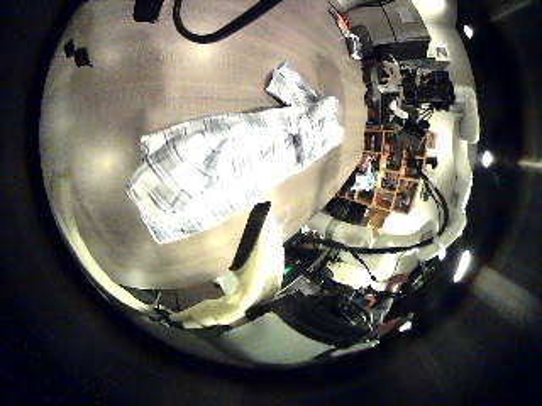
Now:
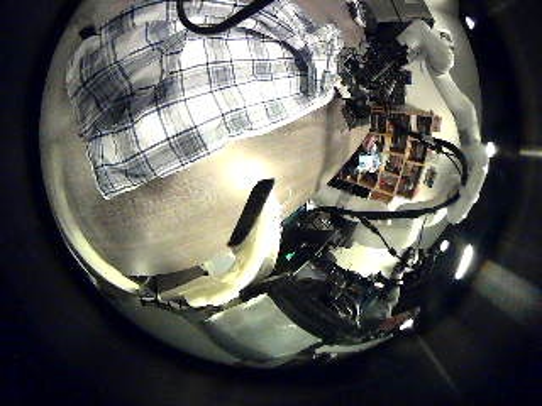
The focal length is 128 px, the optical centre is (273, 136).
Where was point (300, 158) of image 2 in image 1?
[294, 200]
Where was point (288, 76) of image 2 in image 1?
[287, 152]
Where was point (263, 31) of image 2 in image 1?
[268, 123]
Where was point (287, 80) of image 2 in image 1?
[286, 154]
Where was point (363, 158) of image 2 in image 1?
[359, 178]
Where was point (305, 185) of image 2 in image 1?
[298, 217]
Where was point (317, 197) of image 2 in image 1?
[310, 222]
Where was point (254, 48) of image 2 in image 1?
[262, 135]
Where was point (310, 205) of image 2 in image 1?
[305, 229]
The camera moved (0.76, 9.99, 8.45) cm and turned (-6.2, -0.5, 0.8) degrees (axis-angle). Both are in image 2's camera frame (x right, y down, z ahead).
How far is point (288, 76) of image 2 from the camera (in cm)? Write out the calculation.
Same point in image 1: (287, 152)
Lens distortion: small
Without the rotation = (287, 152) rotated by (6.2, 0.5, -0.8) degrees = (288, 138)
Parallax in y = 138 - 76 = 62 px
Pixels from centre = 138 - 136 = 2 px
Depth = (focal length * move down - pixels from centre * move ahead) / parallax = (128 * 9.99 - 2 * 8.45) / 62 = (1278.72 - 16.9) / 62 = 1261.82 / 62 = 20.4 cm
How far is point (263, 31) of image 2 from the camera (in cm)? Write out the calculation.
Same point in image 1: (268, 123)
Lens distortion: too large to triangulate
Depth by eye: about 15.6 cm
